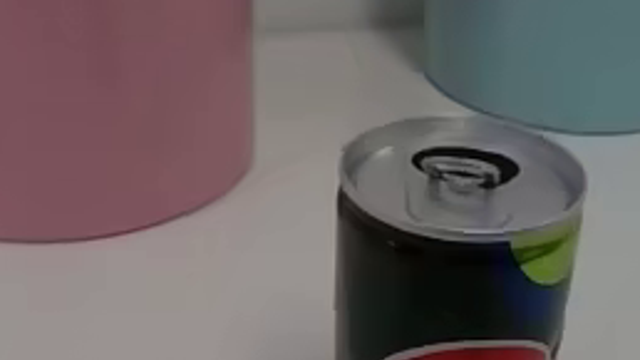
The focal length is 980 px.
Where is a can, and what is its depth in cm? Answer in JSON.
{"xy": [452, 274], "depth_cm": 18.9}
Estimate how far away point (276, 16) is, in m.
0.531
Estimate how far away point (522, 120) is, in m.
0.460
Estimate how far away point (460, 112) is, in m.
0.471
